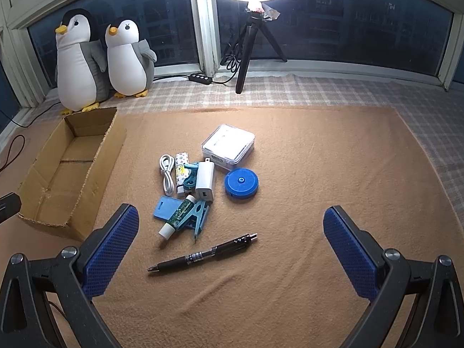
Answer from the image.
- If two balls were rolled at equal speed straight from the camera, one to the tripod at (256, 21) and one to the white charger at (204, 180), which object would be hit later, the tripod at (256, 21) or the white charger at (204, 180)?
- the tripod
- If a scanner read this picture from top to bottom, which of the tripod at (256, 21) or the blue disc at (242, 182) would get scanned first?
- the tripod
